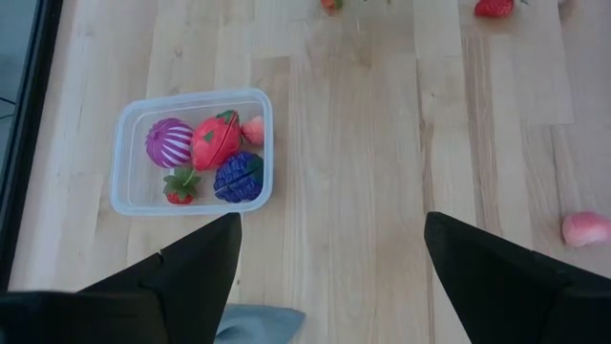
Horizontal centring requires the small strawberry @ [179, 186] to move toward the right.
camera-frame move from the small strawberry @ [179, 186] to the magenta striped fruit @ [169, 142]: 1 centimetre to the left, 5 centimetres up and 0 centimetres forward
